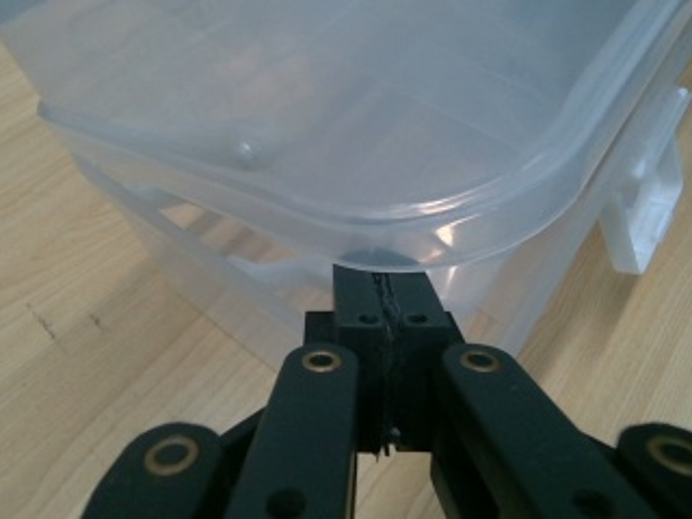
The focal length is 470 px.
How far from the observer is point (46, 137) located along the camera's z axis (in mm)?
320

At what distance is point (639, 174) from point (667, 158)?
4.9cm

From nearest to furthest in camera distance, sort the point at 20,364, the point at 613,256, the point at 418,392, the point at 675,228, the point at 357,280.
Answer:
the point at 418,392 < the point at 357,280 < the point at 613,256 < the point at 20,364 < the point at 675,228

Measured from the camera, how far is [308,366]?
0.240 ft

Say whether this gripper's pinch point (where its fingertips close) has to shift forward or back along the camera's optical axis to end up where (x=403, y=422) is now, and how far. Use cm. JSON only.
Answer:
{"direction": "back", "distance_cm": 3.1}

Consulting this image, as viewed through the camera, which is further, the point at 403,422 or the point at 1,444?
the point at 1,444

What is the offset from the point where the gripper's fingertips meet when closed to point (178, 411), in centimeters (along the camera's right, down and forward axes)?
(-8.6, 6.8, 11.2)

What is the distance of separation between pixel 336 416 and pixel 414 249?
2.36 inches

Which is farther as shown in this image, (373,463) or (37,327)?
(37,327)

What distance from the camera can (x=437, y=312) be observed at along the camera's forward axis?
8.7 cm

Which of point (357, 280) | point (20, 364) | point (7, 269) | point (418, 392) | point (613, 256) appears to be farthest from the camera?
point (7, 269)

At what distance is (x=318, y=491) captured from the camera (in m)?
0.050

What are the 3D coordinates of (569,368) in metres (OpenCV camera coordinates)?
(0.113, 0.055, 0.243)

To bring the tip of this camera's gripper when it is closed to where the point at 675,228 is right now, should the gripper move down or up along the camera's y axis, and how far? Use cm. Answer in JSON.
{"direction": "up", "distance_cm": 2.6}

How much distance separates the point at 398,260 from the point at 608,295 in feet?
0.658

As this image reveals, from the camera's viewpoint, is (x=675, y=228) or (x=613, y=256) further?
(x=675, y=228)

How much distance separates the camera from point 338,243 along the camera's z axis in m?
0.120

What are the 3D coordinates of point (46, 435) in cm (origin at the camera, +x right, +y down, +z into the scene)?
(-14.4, 8.5, 21.7)

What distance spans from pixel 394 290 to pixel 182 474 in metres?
0.055

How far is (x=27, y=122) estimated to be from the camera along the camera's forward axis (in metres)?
0.327

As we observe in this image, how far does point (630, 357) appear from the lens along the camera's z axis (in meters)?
0.247

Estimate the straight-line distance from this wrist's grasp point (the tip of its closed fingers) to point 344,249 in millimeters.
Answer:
12

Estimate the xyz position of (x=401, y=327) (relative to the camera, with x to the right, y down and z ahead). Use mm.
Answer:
(10, 12, 83)

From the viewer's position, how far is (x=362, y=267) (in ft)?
0.378

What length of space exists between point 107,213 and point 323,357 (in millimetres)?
261

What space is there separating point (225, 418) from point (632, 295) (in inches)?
8.98

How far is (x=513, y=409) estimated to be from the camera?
6.3 centimetres
